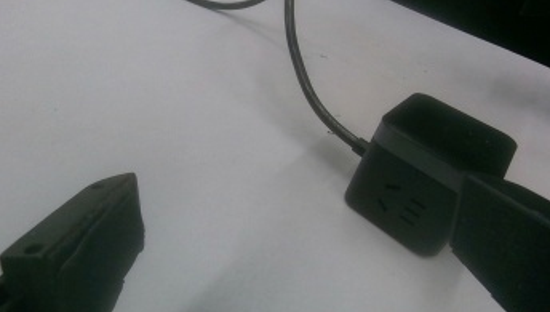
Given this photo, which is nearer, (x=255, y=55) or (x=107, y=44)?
(x=107, y=44)

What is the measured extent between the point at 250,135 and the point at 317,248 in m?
0.09

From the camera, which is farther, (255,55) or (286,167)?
(255,55)

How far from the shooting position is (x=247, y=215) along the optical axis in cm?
18.4

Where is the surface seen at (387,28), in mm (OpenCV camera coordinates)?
(154, -175, 484)

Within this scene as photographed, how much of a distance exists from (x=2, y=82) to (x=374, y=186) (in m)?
0.23

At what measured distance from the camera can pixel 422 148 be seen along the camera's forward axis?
0.536 feet

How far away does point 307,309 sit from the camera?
153 millimetres

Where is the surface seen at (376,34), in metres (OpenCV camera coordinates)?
(0.129, -0.155, 0.451)

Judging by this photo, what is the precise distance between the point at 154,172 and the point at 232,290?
3.15 inches

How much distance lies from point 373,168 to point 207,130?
0.11m

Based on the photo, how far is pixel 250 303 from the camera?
5.83 inches

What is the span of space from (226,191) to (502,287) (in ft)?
0.46

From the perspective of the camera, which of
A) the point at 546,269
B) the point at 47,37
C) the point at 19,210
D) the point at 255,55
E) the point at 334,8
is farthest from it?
the point at 334,8

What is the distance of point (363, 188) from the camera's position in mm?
191

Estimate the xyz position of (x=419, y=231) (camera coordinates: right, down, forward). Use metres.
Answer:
(0.074, 0.039, 0.180)

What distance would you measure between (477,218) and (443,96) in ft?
1.01

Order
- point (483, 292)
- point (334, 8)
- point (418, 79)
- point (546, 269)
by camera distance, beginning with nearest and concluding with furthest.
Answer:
point (546, 269)
point (483, 292)
point (418, 79)
point (334, 8)

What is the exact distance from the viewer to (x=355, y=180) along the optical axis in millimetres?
195

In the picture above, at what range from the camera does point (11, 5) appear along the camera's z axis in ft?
0.93

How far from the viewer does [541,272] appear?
6.9 cm

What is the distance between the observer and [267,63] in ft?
1.04

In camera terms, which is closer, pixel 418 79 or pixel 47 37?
pixel 47 37
